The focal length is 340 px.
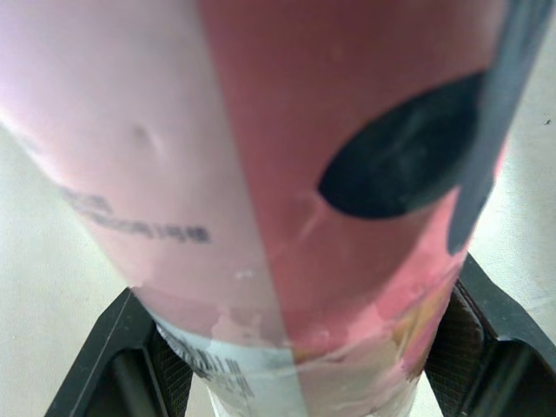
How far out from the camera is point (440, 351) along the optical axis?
0.230 ft

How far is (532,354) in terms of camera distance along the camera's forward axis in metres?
0.06

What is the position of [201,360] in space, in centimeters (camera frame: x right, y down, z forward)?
(-1.4, 2.7, 6.1)

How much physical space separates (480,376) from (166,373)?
0.06 meters

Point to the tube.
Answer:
[287, 173]

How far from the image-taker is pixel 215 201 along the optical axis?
4.5 cm

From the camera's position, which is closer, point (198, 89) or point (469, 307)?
point (198, 89)

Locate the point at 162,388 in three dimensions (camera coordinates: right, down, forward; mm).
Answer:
(-23, 35, 66)

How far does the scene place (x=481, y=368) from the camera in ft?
0.20

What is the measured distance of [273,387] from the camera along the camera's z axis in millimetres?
58

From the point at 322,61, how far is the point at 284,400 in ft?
0.18

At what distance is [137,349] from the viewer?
0.06 meters

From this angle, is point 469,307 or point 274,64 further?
point 469,307

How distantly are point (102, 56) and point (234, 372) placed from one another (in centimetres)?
5.1

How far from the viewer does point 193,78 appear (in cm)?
3.9

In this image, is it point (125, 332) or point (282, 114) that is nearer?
point (282, 114)

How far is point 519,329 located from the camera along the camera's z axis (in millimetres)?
58

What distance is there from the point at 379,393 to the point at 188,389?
42mm
